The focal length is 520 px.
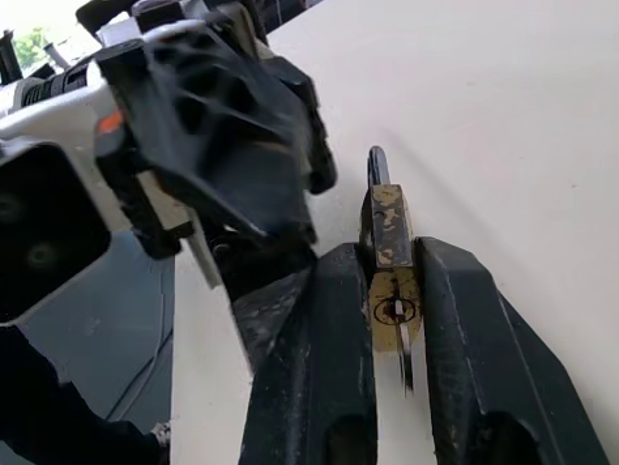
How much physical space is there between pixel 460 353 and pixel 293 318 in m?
0.02

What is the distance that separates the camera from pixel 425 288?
0.275 feet

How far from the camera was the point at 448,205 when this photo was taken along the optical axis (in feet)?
0.93

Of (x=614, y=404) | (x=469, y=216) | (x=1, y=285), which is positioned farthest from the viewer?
(x=469, y=216)

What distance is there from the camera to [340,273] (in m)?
0.08

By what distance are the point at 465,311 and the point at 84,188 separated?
0.12m

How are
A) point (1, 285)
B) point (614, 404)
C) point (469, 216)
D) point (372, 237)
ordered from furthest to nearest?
point (469, 216)
point (614, 404)
point (1, 285)
point (372, 237)

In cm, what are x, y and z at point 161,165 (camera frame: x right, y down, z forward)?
(-2.5, -1.1, 8.7)

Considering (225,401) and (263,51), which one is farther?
(225,401)

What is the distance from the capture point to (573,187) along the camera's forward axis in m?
0.24

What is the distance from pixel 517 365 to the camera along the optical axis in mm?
64

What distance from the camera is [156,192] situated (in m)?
0.14

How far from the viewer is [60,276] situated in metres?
0.15

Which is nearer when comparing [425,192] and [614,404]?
[614,404]

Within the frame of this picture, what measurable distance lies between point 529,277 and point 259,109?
176mm

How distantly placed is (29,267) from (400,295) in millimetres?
103

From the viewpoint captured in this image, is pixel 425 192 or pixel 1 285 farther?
pixel 425 192

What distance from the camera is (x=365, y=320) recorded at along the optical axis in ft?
0.23

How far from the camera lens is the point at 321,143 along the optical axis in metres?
0.16

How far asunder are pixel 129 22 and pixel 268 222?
0.436ft

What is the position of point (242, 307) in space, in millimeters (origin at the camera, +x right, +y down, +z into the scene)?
(-14, 16, 111)

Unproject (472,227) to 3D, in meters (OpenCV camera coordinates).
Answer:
(0.084, -0.002, 0.263)

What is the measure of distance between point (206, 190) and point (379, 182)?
2.70 inches
